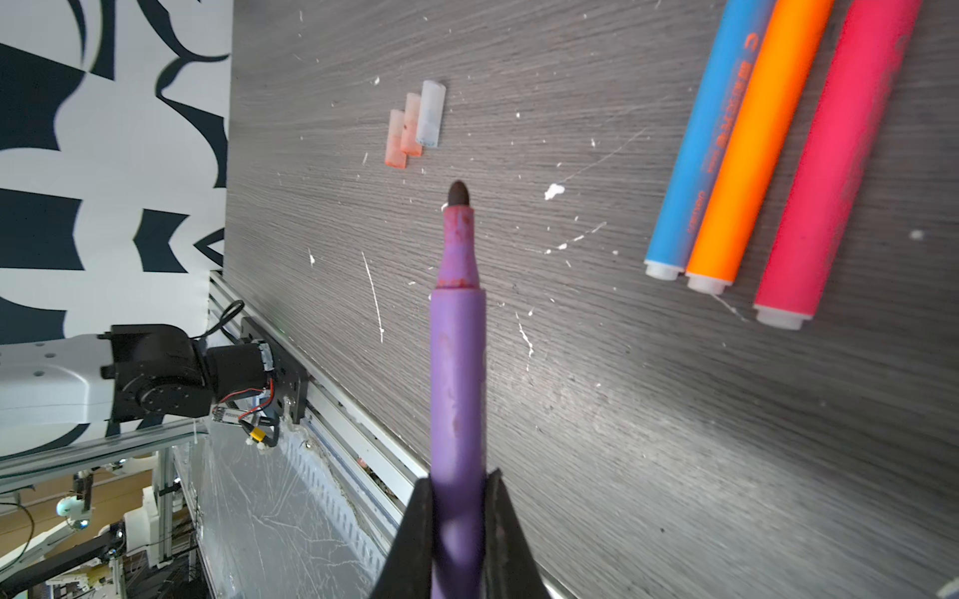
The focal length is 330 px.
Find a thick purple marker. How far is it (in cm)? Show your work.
Position in the image: (457, 304)
Endpoints: (431, 389), (485, 389)
Span in pixels = 485 − 431 = 54 px
Actual span ≈ 1.3 cm
Depth = focal length × actual span / span in pixels = 330 × 1.3 / 54 = 7.9 cm
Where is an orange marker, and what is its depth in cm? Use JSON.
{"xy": [797, 23], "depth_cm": 11.0}
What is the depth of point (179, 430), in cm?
65.4
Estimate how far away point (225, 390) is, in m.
0.38
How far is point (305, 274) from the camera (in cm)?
37.5
